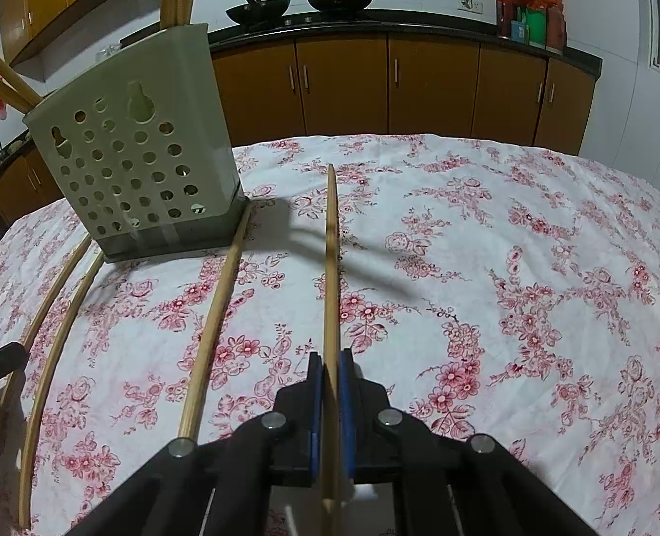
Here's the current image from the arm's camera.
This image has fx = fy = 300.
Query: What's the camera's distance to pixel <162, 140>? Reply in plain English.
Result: Around 14.0 cm.
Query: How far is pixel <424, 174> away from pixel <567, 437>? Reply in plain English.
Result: About 22.9 cm.
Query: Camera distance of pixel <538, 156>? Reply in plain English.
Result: Pixel <538, 156> sits about 28.7 cm away.
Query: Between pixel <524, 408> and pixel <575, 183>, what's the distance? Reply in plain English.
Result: roughly 29.0 cm
